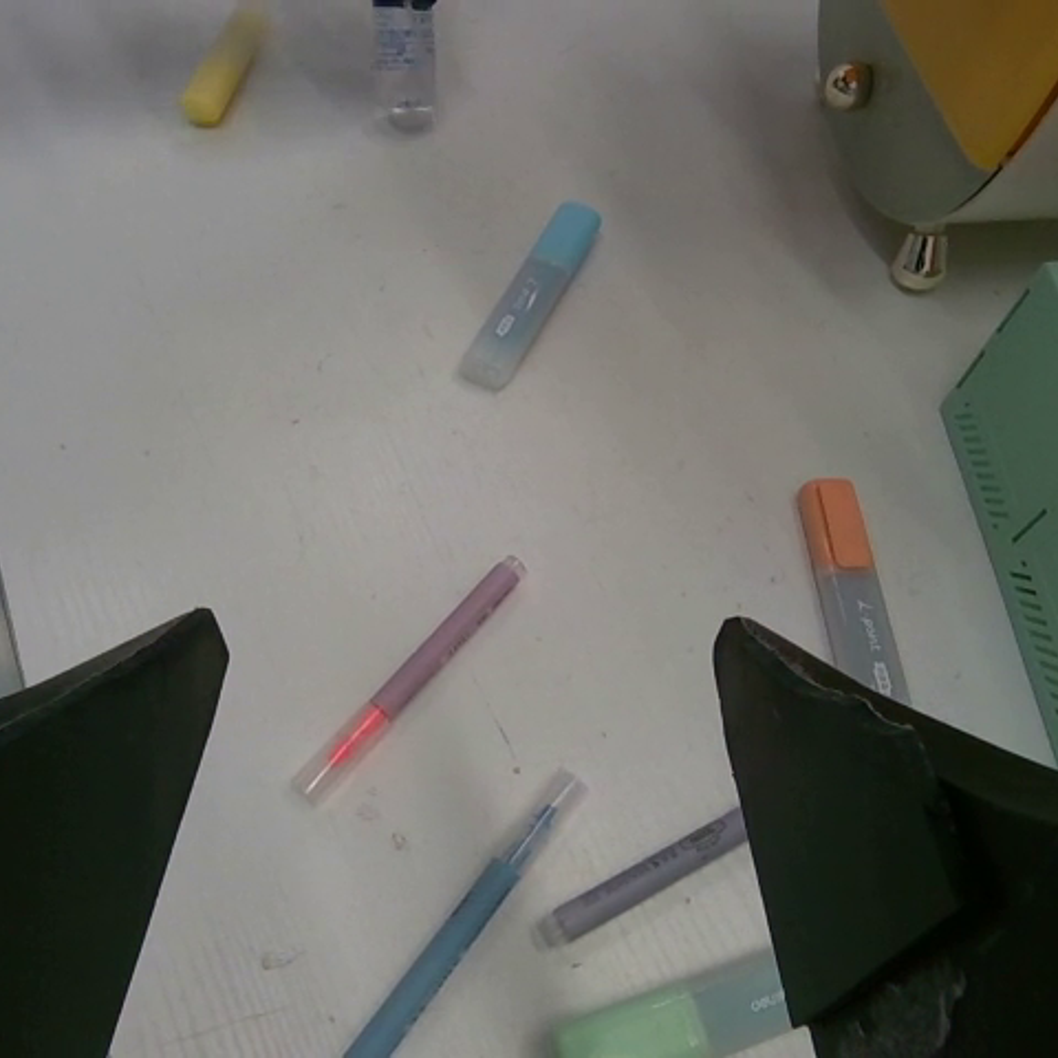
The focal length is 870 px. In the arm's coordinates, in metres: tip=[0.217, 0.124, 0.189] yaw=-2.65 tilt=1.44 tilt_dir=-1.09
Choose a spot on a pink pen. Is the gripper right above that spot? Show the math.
Pink pen: at (415, 671)
Where the gripper would land: (462, 856)
Gap right in the image ~ -0.020 m
Gap up in the image ~ 0.065 m
Image right, in the arm's axes = (cos(yaw), sin(yaw)) = (cos(-2.65), sin(-2.65)) = (-0.882, -0.472)
Image up, in the arm's axes = (-sin(yaw), cos(yaw)) = (0.472, -0.882)
Move = gap right * image right + gap up * image up = -0.020 * (-0.882, -0.472) + 0.065 * (0.472, -0.882) = (0.048, -0.048) m
New position = tip + move = (0.217, 0.124) + (0.048, -0.048) = (0.265, 0.076) m
Distance to move = sqrt(0.048**2 + (-0.048)**2) = 0.068 m
Lined up (within 0.02 m)? 0.068 >= 0.02, so no
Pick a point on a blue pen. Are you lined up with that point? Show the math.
Blue pen: at (459, 926)
Where the gripper would land: (462, 856)
Gap right in the image ~ 0.000 m
Gap up in the image ~ -0.024 m
Image right, in the arm's axes = (cos(yaw), sin(yaw)) = (cos(-2.65), sin(-2.65)) = (-0.882, -0.472)
Image up, in the arm's axes = (-sin(yaw), cos(yaw)) = (0.472, -0.882)
Move = gap right * image right + gap up * image up = 0.000 * (-0.882, -0.472) + (-0.024) * (0.472, -0.882) = (-0.011, 0.021) m
New position = tip + move = (0.217, 0.124) + (-0.011, 0.021) = (0.206, 0.145) m
Distance to move = sqrt((-0.011)**2 + 0.021**2) = 0.024 m
Lined up (within 0.02 m)? 0.024 >= 0.02, so no
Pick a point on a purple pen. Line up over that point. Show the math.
Purple pen: at (646, 871)
Where the gripper would land: (462, 856)
Gap right in the image ~ 0.062 m
Gap up in the image ~ -0.006 m
Image right, in the arm's axes = (cos(yaw), sin(yaw)) = (cos(-2.65), sin(-2.65)) = (-0.882, -0.472)
Image up, in the arm's axes = (-sin(yaw), cos(yaw)) = (0.472, -0.882)
Move = gap right * image right + gap up * image up = 0.062 * (-0.882, -0.472) + (-0.006) * (0.472, -0.882) = (-0.058, -0.024) m
New position = tip + move = (0.217, 0.124) + (-0.058, -0.024) = (0.159, 0.100) m
Distance to move = sqrt((-0.058)**2 + (-0.024)**2) = 0.063 m
Lined up before the move (within 0.02 m)? 0.063 >= 0.02, so no
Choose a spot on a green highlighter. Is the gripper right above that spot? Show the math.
Green highlighter: at (668, 1026)
Where the gripper would land: (462, 856)
Gap right in the image ~ 0.064 m
Gap up in the image ~ -0.052 m
Image right, in the arm's axes = (cos(yaw), sin(yaw)) = (cos(-2.65), sin(-2.65)) = (-0.882, -0.472)
Image up, in the arm's axes = (-sin(yaw), cos(yaw)) = (0.472, -0.882)
Move = gap right * image right + gap up * image up = 0.064 * (-0.882, -0.472) + (-0.052) * (0.472, -0.882) = (-0.081, 0.016) m
New position = tip + move = (0.217, 0.124) + (-0.081, 0.016) = (0.136, 0.140) m
Distance to move = sqrt((-0.081)**2 + 0.016**2) = 0.083 m
Lined up (within 0.02 m)? 0.083 >= 0.02, so no
